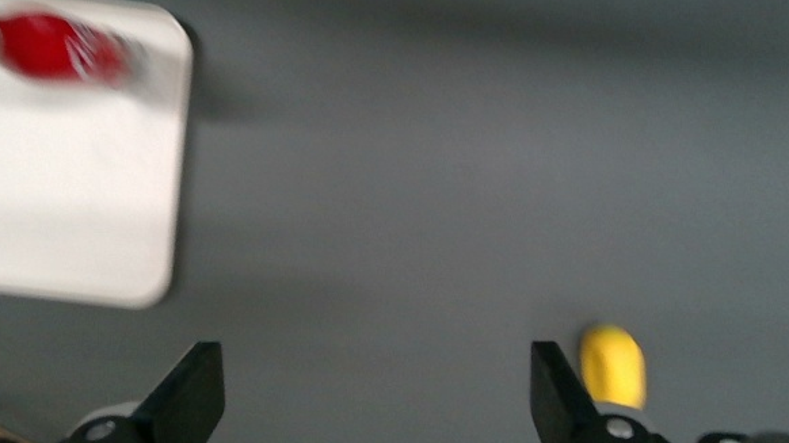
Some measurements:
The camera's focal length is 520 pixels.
Relative to the TCP, is the bottle off to the right?
Answer: No
I'm the arm. In my wrist camera, how far is the bottle above or below where I'm pointing?
Answer: 4.5in up
Determine if the end effector, advanced 10in along its pointing direction, would still be short of the bottle.
Answer: No
